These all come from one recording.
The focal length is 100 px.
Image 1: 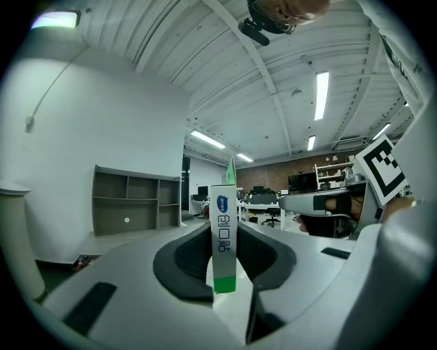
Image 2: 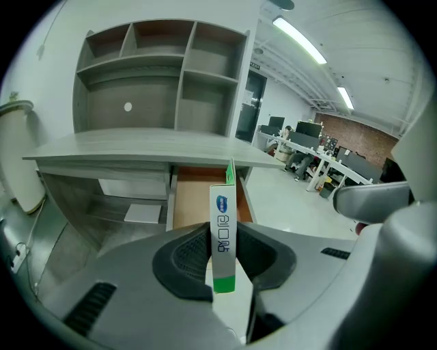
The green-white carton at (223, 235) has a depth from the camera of 0.1 m.
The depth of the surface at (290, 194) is 1.5 m.
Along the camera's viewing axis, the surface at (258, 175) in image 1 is 5.1 m out.
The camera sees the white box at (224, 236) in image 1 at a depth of 0.1 m.
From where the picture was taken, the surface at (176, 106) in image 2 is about 0.4 m away.
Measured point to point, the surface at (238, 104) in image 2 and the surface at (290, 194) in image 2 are 1.6 m apart.
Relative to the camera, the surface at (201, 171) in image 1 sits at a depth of 4.7 m.
